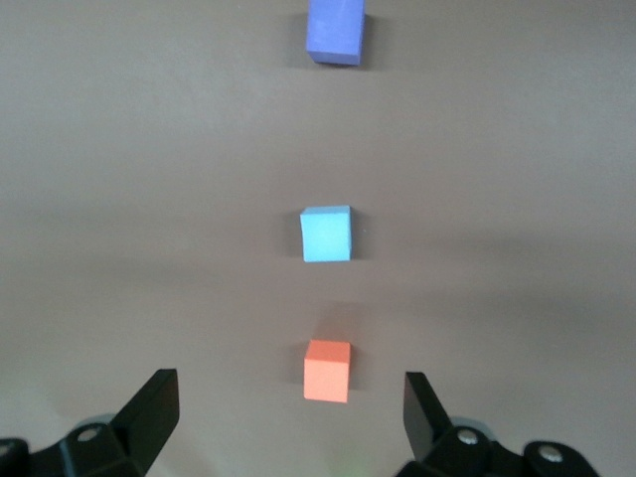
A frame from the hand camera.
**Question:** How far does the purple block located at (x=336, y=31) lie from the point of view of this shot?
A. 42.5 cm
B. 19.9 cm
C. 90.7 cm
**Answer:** A.

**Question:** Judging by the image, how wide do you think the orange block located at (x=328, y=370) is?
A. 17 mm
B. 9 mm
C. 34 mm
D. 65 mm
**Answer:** D.

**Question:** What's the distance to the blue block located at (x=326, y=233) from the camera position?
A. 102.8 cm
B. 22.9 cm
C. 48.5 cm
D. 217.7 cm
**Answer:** C.

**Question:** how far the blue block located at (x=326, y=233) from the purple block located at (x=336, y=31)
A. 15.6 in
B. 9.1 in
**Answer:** B.

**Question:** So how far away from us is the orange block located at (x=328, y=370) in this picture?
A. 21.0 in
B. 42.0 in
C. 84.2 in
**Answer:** A.

